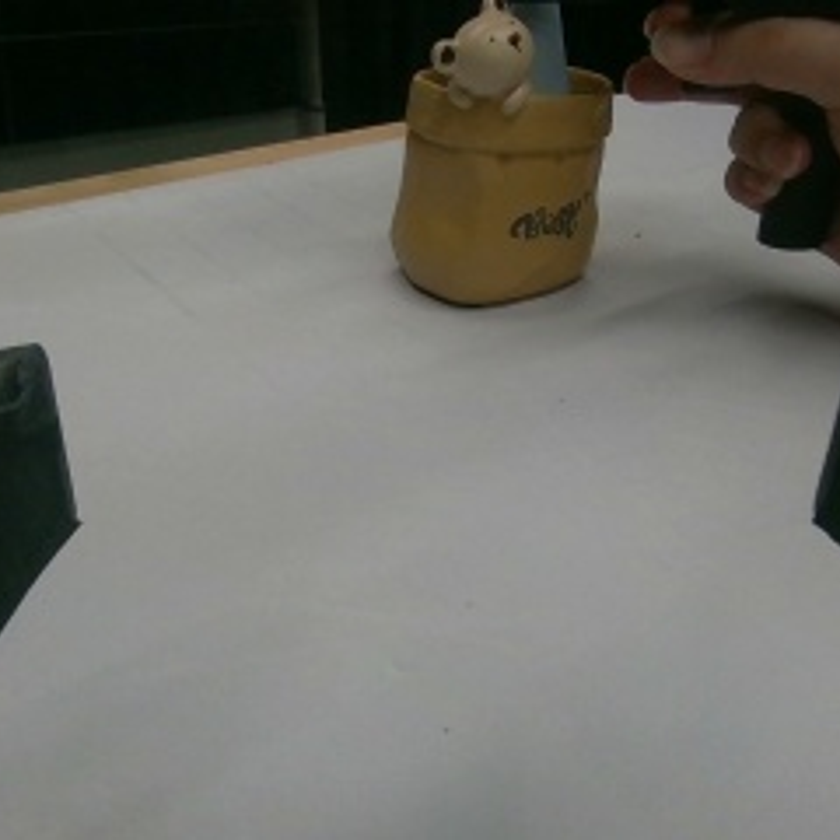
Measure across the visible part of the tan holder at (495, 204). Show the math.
Physical span ≈ 7.5 cm
Edges: (400, 187), (596, 187)
Apparent span = 596 - 400 = 196 px
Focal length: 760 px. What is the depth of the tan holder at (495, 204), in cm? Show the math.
Depth = focal length × physical span / apparent span = 760 × 7.5 / 196 = 29.1 cm
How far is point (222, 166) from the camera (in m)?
0.504
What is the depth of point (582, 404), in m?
0.248
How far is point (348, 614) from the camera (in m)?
0.175
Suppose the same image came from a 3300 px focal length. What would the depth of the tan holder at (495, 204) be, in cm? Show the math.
Depth = focal length × physical span / apparent span = 3300 × 7.5 / 196 = 126.3 cm
